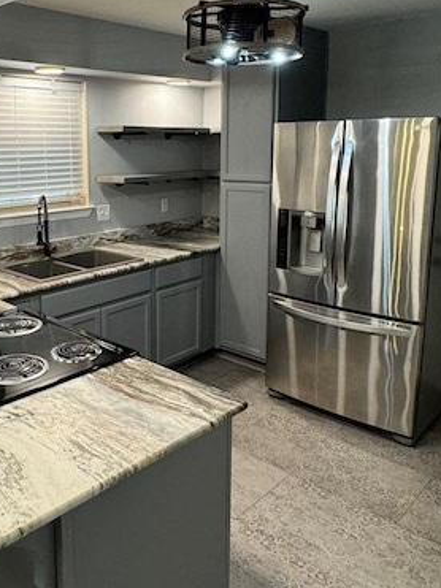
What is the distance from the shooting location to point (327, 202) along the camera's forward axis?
10.7 feet

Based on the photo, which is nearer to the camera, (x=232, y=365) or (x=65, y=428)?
(x=65, y=428)

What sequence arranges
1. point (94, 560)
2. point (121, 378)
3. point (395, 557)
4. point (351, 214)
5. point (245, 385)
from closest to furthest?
1. point (94, 560)
2. point (121, 378)
3. point (395, 557)
4. point (351, 214)
5. point (245, 385)

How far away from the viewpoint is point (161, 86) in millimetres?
4149

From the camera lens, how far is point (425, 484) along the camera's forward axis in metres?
3.01

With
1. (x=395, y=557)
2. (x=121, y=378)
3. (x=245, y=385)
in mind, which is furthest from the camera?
(x=245, y=385)

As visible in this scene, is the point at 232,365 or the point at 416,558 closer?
the point at 416,558

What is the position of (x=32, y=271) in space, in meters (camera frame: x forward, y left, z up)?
(3.32, 1.22, 0.15)

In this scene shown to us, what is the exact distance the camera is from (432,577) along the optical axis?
2.40m

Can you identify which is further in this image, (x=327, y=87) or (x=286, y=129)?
(x=327, y=87)

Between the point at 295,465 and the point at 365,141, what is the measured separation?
177 centimetres

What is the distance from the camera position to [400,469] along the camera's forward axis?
3.12 metres

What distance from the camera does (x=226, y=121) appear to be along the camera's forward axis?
3810 millimetres

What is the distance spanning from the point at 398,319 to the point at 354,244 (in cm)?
46

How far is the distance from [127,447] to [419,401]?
237 centimetres

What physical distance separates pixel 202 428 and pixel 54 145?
2.64m

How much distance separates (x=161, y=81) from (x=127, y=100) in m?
0.32

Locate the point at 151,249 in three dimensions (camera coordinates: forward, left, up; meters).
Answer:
(3.83, 0.52, 0.34)

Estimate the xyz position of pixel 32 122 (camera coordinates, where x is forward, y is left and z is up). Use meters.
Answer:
(3.26, 1.23, 1.13)

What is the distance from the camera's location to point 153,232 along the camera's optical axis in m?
4.25

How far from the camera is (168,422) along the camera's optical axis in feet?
4.80

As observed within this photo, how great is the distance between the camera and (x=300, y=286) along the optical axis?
11.5 ft

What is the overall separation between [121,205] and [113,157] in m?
0.37
